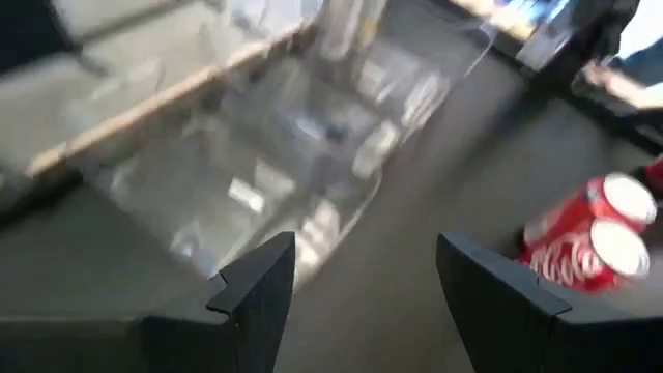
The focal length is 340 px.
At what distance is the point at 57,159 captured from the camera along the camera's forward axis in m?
0.341

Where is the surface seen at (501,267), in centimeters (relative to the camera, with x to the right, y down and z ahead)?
(3.9, 1.8, 7.8)

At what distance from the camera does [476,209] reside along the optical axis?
0.442m

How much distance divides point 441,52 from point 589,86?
0.909ft

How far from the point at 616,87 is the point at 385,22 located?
17.19 inches

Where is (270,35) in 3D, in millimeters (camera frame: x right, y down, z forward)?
(-95, -229, 496)

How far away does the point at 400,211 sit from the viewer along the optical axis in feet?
1.368

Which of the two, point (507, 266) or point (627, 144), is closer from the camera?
point (507, 266)

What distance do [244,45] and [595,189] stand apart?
1.534 ft

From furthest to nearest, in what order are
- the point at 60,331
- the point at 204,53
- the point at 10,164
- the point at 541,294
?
the point at 204,53
the point at 10,164
the point at 541,294
the point at 60,331

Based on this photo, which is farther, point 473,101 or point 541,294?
point 473,101

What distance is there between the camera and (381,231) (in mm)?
398

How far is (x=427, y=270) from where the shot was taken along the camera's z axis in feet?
1.258

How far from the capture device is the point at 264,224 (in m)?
0.370

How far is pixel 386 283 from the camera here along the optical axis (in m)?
0.366

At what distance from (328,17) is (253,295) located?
0.508 metres

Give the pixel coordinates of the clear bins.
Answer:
(310, 135)

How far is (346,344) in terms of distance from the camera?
326 mm
